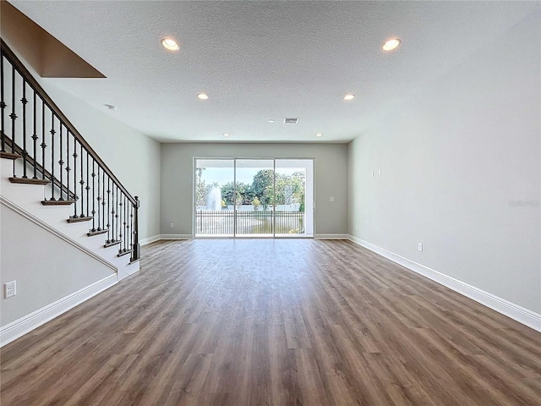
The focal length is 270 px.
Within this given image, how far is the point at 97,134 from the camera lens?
16.3 ft

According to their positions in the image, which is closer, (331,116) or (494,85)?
(494,85)

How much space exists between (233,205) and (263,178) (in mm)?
1185

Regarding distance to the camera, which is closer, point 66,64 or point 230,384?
point 230,384

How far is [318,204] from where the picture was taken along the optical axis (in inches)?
310

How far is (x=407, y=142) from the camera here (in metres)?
4.51

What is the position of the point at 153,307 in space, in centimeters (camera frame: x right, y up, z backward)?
(-123, -109, -281)

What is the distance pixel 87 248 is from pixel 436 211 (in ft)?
14.7

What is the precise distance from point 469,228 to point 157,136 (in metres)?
6.84

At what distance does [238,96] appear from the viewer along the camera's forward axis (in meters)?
4.21

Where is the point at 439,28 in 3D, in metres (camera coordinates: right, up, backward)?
(1.61, 1.66, -2.56)

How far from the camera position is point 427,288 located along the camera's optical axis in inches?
134

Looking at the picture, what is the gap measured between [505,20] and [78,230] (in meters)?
4.74

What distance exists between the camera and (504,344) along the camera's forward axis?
6.84ft

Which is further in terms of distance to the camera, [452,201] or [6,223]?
[452,201]

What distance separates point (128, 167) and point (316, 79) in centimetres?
455

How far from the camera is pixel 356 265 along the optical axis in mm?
4668

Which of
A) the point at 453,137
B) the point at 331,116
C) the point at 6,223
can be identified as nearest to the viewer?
the point at 6,223

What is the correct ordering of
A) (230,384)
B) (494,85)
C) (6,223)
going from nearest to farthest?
(230,384) → (6,223) → (494,85)

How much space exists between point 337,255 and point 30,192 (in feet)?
16.0

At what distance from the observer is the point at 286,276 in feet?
13.1

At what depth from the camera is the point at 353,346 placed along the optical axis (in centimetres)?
205

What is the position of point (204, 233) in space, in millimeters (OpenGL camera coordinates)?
(-1983, -897, -8023)
